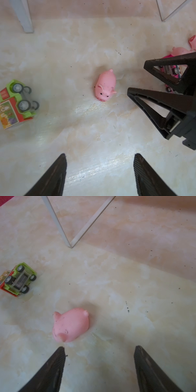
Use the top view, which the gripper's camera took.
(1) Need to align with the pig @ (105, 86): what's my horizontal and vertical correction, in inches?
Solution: You'd go 0.3 inches to the right and 0.9 inches up.
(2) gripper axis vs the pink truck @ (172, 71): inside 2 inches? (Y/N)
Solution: N.
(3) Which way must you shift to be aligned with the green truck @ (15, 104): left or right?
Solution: My answer: left.
